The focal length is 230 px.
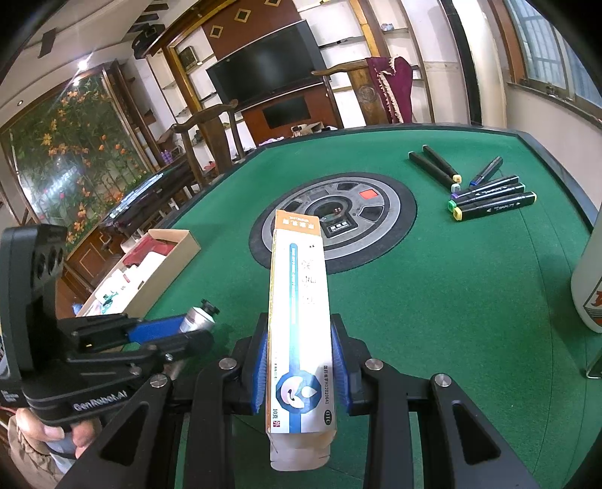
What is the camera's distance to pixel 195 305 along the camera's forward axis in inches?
10.18

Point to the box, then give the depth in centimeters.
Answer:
(299, 320), 10.7 centimeters

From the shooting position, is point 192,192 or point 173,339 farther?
point 192,192

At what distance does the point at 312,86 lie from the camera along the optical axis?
1.766 m

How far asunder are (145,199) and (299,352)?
1870 mm

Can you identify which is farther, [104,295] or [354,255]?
[104,295]

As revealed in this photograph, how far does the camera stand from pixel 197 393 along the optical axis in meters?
0.061

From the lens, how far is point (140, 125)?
2377mm

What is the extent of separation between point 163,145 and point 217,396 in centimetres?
382.1

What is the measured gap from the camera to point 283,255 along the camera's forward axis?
126mm

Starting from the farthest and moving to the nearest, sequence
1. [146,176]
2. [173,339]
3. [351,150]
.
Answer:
[146,176] → [351,150] → [173,339]

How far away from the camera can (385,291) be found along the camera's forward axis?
186 mm

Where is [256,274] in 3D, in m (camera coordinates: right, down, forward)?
(-0.048, 0.017, 0.262)

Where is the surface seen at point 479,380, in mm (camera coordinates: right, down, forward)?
(121, 80, 103)

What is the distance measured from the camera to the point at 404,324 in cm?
15.8

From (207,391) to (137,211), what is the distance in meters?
1.839

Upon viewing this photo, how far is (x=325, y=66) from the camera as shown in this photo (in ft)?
4.895

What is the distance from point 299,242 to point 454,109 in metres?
2.353
